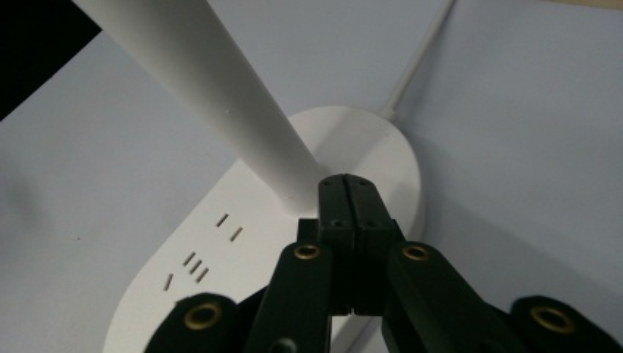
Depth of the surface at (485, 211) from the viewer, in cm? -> ~14.6 cm.
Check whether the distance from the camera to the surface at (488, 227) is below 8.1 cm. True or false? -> False.
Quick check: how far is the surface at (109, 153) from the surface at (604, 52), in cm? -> ~35.0 cm.
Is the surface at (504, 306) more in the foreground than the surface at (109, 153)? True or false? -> True.
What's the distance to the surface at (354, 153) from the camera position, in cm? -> ~15.1 cm.
